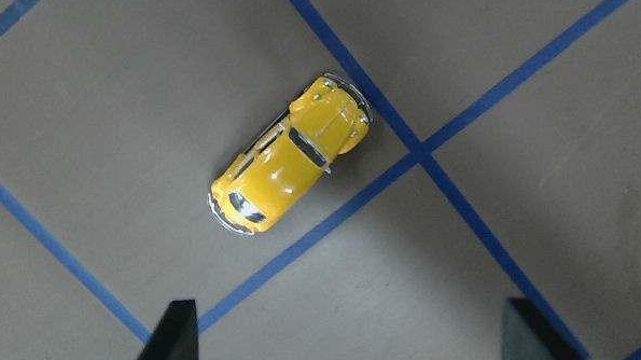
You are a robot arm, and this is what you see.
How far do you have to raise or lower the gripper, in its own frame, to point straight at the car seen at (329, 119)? The gripper should go 48 millimetres up.
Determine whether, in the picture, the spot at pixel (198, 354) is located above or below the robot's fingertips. In the picture, the spot at pixel (198, 354) is below the robot's fingertips.
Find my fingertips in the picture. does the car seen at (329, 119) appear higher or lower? In the picture, the car seen at (329, 119) appears higher than the fingertips.
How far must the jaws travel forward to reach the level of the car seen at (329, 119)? Something like 157 millimetres.
